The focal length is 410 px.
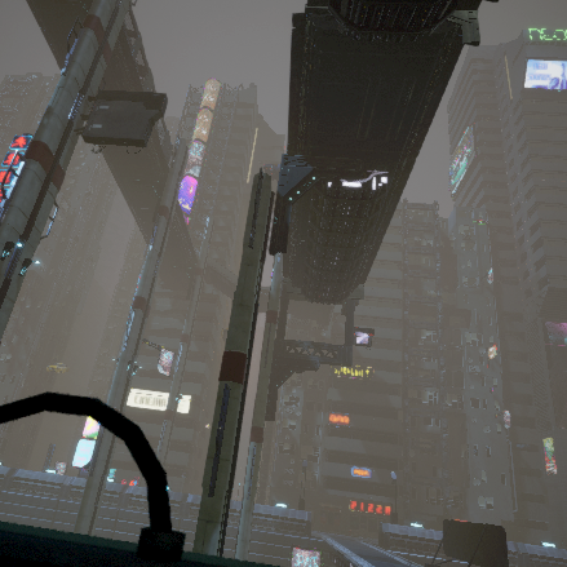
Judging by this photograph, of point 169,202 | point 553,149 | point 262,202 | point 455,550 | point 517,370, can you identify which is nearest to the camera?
point 262,202

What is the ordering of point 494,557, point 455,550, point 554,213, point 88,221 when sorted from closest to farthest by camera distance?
point 494,557, point 455,550, point 554,213, point 88,221

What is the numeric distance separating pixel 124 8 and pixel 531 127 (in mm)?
66519

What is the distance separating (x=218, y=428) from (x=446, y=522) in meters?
21.1

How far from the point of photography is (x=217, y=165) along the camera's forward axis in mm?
71776

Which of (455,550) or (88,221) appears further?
(88,221)

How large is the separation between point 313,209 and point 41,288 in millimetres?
57383

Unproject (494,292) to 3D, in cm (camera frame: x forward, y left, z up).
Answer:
(6387, -3067, -179)

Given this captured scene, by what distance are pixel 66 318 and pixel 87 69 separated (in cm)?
5565

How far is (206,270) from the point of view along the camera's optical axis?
184 ft

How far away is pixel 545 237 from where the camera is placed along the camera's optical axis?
61501mm

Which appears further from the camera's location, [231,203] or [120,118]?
[231,203]

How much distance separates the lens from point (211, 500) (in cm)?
1186

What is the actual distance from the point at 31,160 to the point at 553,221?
217 ft

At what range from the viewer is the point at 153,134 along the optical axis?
36.2 m

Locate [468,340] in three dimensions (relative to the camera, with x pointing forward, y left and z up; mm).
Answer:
(58572, -25127, -8176)

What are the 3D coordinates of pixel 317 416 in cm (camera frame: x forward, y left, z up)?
(5274, -424, -1753)

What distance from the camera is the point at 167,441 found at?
137ft

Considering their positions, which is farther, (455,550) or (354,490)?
(354,490)

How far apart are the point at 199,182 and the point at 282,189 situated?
55.8 m

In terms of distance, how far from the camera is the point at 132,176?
130 ft

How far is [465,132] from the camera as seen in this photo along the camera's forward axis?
84.7 metres

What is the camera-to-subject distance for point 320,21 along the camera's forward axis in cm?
1515
